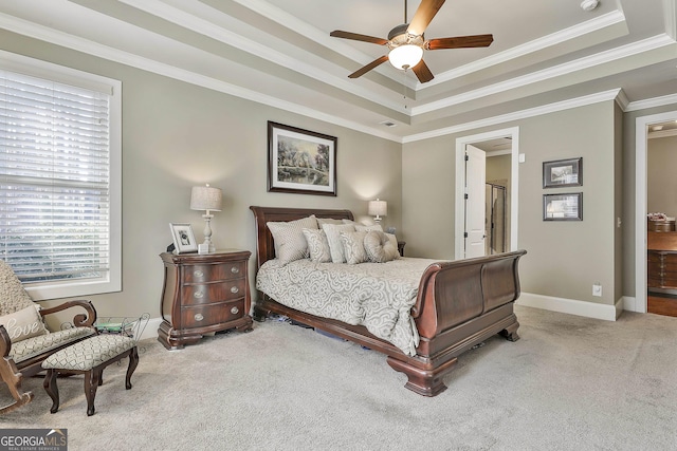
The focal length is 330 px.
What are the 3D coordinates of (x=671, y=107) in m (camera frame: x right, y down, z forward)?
(4.05, -1.44, 4.02)

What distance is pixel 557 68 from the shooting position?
3.67 metres

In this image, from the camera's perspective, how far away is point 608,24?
3141mm

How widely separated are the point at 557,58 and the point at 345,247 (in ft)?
9.89

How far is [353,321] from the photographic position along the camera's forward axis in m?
2.59

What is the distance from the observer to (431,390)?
213 cm

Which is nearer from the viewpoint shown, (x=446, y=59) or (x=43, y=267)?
(x=43, y=267)

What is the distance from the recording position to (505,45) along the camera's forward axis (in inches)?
145

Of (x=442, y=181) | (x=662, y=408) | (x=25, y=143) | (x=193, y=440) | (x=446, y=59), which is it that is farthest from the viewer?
(x=442, y=181)

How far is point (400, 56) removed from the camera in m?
2.48

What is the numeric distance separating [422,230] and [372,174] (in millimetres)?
1314

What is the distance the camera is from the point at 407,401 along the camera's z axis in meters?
2.06

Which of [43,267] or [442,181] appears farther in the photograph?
[442,181]

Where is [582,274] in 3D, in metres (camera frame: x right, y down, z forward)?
(3.02, 0.60, 4.08)

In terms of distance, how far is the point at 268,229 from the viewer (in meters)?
3.94

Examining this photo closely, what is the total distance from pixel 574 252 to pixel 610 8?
104 inches

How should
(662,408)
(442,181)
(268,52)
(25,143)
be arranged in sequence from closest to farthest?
(662,408) → (25,143) → (268,52) → (442,181)

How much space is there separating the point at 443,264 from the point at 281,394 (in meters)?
1.35

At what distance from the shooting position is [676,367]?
8.43 ft

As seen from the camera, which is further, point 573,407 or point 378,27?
point 378,27

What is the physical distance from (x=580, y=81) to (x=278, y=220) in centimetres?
370

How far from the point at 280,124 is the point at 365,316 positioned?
9.08ft

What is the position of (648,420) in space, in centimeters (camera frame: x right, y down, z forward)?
(176, 111, 187)
